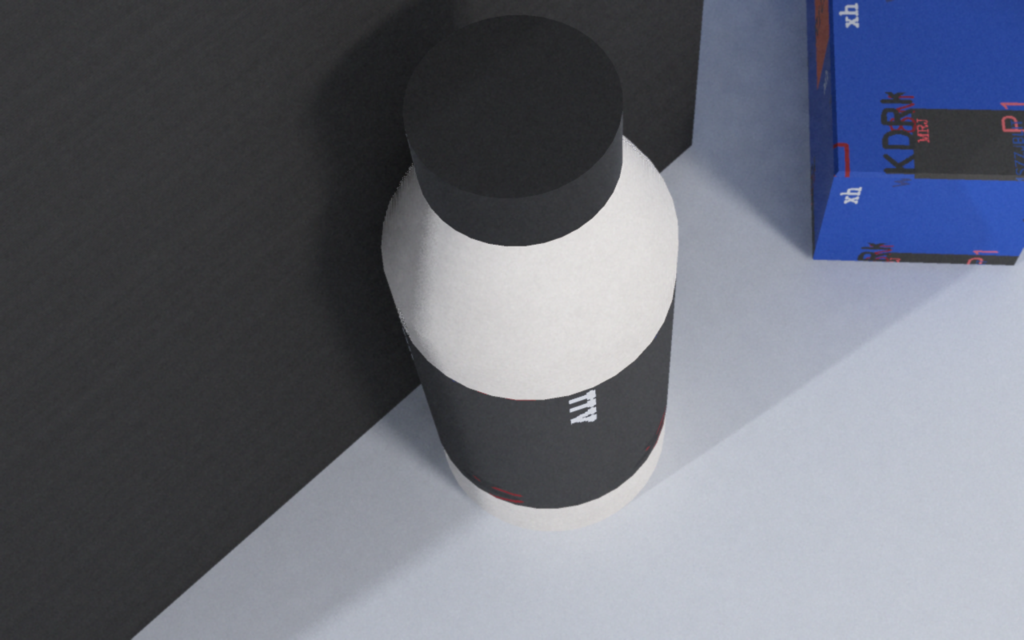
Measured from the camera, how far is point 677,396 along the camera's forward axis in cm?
29.1

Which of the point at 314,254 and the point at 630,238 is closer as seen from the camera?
the point at 630,238

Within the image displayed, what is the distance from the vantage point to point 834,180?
0.273m

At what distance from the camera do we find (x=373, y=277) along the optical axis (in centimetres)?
24.9

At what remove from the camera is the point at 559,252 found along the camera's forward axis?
0.637 ft

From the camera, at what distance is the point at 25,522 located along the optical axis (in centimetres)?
21.9

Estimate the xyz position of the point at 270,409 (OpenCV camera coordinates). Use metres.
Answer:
(-0.045, 0.017, 0.254)

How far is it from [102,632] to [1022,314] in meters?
0.201

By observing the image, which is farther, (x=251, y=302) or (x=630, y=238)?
(x=251, y=302)

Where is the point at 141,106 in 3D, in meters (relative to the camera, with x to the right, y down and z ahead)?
(-0.047, -0.027, 0.174)

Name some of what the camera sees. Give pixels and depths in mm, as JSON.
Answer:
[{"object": "bottle", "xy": [534, 272], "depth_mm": 195}]

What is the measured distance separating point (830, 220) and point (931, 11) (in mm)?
49

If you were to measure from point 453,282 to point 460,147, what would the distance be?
25mm

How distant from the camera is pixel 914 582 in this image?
0.887ft

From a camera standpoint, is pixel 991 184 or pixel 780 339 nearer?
pixel 991 184

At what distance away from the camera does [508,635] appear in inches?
10.69

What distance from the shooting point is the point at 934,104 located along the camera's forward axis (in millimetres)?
276

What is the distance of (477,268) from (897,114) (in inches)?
4.70
